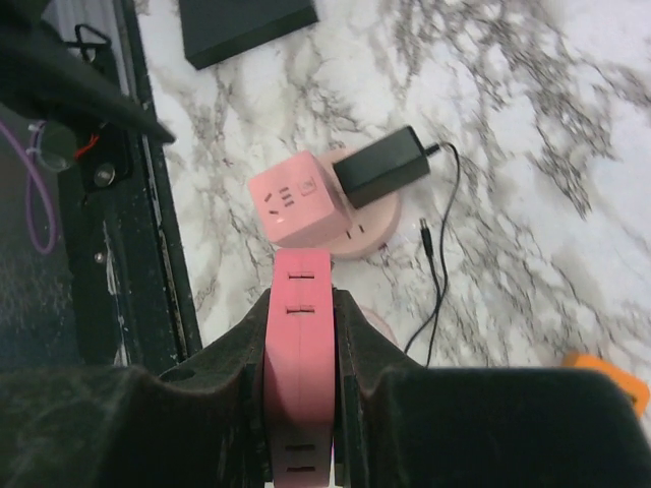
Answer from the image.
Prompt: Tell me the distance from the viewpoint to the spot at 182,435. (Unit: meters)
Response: 0.049 m

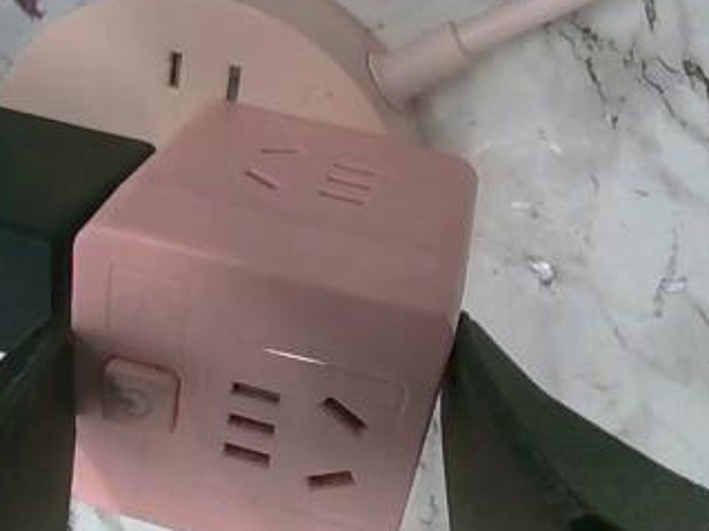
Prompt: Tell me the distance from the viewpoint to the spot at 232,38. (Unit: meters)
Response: 0.175 m

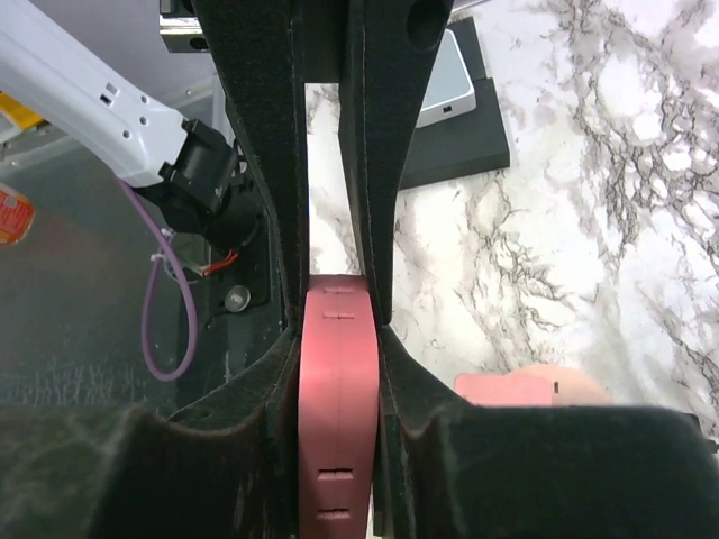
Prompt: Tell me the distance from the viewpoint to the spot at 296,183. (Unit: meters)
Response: 0.098 m

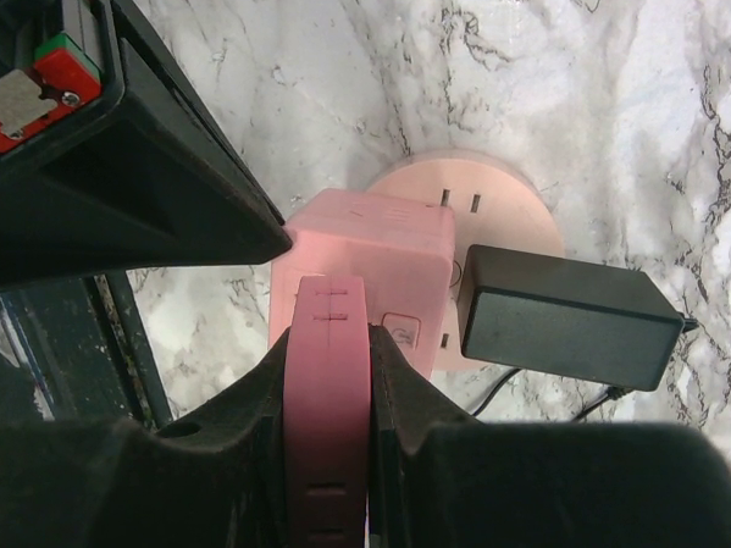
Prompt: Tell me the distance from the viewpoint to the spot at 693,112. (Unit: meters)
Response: 0.198 m

